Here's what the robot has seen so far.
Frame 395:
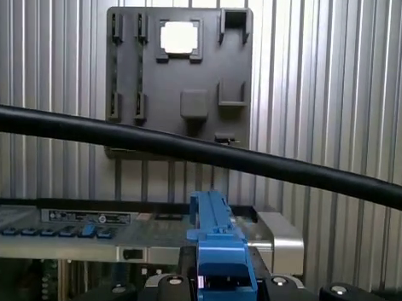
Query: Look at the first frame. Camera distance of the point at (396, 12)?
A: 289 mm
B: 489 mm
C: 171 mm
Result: B
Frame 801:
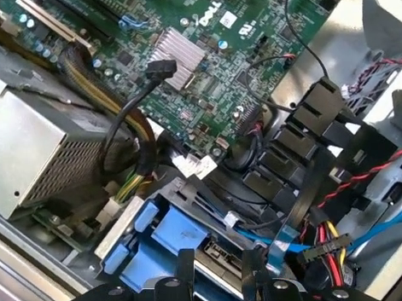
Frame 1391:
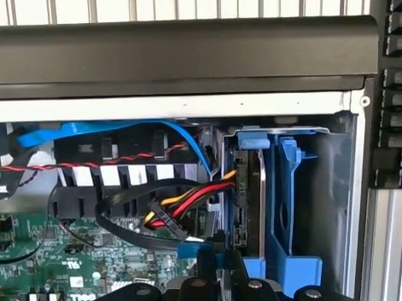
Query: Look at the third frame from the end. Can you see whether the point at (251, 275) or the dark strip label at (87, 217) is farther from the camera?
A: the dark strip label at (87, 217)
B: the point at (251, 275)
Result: A
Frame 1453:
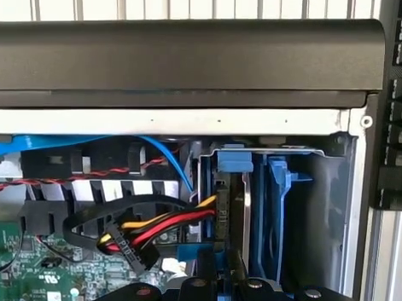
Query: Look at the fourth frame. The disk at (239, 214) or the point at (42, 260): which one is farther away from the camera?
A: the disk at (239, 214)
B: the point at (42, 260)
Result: B
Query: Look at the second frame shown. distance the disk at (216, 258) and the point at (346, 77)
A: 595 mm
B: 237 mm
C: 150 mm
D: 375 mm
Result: B
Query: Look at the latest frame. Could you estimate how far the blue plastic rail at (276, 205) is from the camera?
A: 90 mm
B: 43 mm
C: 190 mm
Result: C
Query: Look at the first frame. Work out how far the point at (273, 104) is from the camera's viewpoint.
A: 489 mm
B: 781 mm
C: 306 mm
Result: A
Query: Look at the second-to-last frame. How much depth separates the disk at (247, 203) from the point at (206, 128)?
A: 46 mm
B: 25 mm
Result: A
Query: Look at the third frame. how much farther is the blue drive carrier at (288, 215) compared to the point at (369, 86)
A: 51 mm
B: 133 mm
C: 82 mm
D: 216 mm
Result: A
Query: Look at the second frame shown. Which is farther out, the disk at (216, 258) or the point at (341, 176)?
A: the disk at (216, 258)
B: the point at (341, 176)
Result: B
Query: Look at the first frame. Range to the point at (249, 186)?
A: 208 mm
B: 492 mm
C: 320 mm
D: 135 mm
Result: B
